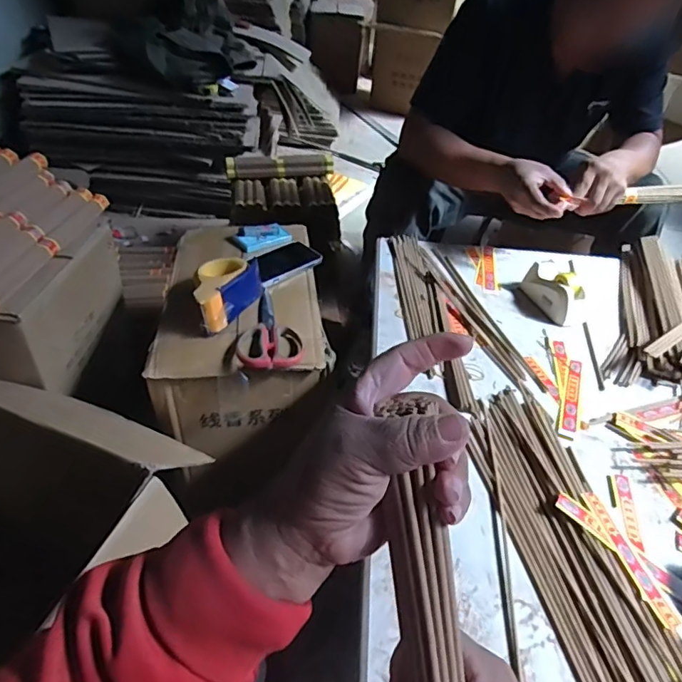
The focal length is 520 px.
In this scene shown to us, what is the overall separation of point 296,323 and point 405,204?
1.585ft

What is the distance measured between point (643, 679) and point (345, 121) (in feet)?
8.776

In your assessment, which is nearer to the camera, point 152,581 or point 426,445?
point 426,445

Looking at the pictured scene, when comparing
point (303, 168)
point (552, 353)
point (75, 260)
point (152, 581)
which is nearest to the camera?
point (152, 581)

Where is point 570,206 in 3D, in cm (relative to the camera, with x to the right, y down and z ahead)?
(39.2, -23.0, 88.5)

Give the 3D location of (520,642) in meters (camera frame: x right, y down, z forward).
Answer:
(0.158, 0.265, 0.457)

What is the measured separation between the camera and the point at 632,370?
2.415 ft

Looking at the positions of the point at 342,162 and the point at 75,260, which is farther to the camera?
the point at 342,162

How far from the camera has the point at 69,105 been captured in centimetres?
158.6

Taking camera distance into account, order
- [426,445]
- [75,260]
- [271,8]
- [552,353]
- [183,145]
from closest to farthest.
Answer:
[426,445] < [552,353] < [75,260] < [183,145] < [271,8]

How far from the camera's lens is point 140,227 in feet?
5.664

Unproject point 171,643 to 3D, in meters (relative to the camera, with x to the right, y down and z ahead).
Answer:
(-0.079, 0.142, 0.244)

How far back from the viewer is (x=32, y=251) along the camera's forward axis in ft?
2.654

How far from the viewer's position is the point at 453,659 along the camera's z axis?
0.248 m

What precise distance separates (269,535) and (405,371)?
0.108 metres

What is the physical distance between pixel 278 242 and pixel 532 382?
53.3 centimetres

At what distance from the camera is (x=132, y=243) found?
1.661m

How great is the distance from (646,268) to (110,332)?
1054 mm

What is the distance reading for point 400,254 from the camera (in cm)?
93.4

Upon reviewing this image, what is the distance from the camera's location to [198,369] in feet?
2.480

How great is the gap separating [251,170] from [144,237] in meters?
0.471

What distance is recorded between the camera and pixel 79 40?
5.126 feet

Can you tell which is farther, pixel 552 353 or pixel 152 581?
pixel 552 353
